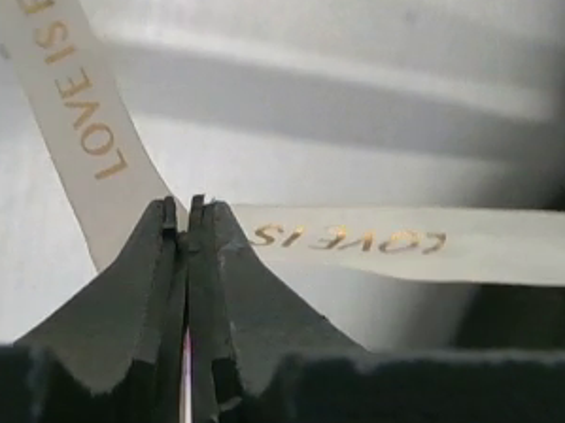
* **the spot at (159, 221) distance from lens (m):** 0.13
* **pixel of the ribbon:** (46, 23)
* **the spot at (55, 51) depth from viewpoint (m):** 0.22
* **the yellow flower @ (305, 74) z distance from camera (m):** can't see any yellow flower
